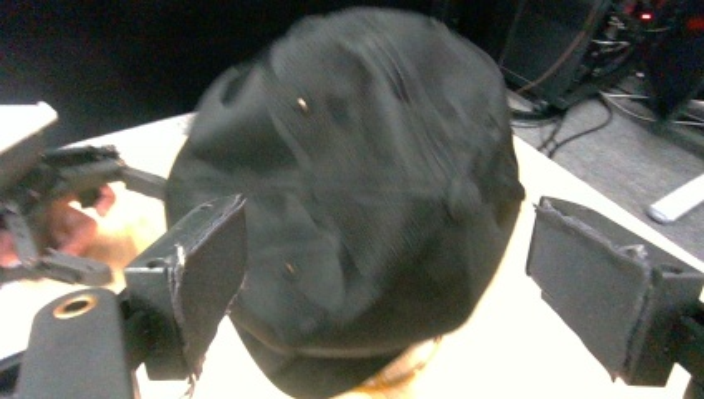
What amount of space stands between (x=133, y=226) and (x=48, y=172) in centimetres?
11.6

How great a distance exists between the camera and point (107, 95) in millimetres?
986

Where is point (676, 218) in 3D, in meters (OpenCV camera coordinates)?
(1.103, 0.061, 1.209)

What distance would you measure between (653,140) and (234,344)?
186.5cm

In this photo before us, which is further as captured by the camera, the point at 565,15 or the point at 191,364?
the point at 565,15

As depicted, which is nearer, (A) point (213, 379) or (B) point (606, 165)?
(A) point (213, 379)

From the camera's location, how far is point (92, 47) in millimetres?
893

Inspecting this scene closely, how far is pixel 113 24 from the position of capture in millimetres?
882

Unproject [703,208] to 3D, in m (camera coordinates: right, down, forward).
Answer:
(1.226, 0.028, 1.246)

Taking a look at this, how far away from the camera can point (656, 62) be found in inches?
63.20

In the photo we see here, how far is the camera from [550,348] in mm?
313

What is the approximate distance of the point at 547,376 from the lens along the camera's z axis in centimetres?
29.8

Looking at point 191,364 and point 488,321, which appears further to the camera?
point 488,321

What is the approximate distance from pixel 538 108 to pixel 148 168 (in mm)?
1623

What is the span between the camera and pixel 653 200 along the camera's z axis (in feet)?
4.202

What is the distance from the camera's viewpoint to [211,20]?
98.7cm

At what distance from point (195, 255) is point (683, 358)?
90mm
